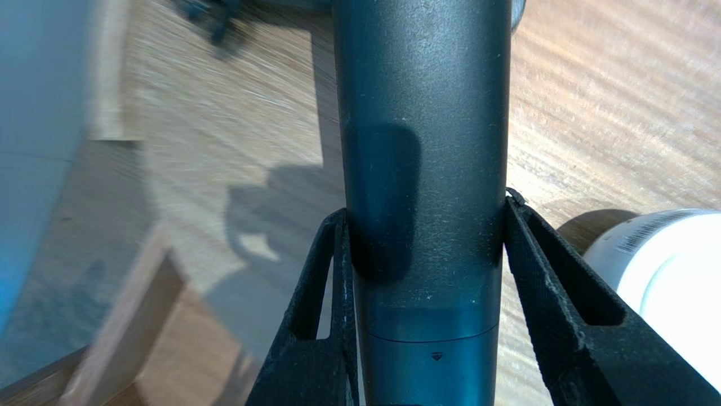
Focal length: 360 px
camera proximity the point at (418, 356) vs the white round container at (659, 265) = the point at (418, 356)
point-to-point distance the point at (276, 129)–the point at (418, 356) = 0.14 m
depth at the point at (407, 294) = 0.10 m
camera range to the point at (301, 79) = 0.19 m
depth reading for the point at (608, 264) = 0.15 m
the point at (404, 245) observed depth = 0.10 m
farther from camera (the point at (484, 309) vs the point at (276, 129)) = the point at (276, 129)
